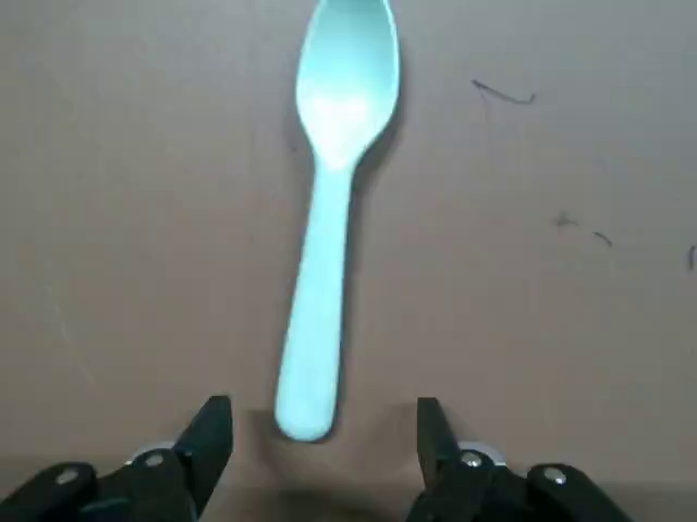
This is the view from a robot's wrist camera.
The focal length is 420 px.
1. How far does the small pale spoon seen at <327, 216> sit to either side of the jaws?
right 0.1cm
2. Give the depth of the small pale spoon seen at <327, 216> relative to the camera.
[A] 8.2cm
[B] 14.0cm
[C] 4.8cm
B
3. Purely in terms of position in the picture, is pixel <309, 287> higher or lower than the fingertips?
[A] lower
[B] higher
B
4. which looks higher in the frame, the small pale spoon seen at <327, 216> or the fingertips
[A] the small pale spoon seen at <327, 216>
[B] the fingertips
A
